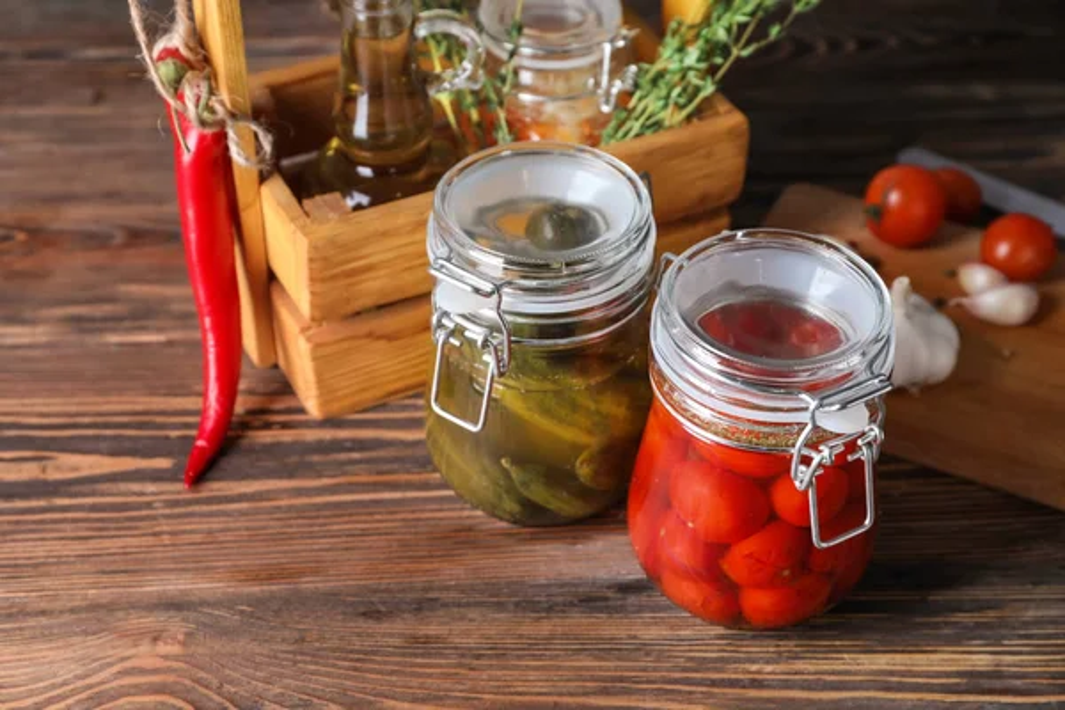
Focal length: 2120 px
Can you estimate how wide the red chili pepper at (206, 268) actually is, in cm? A rough figure will do. Answer in JSON.
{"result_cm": 2}

Length of the red cherry tomato at (655, 458) (longest side), in cm? A rough figure will do. Answer in JSON.
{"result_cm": 4}

Measure the width of the metal wire clamp at (471, 331) from the image. Give it in cm. A rough figure will do. Answer in JSON.
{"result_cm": 3}

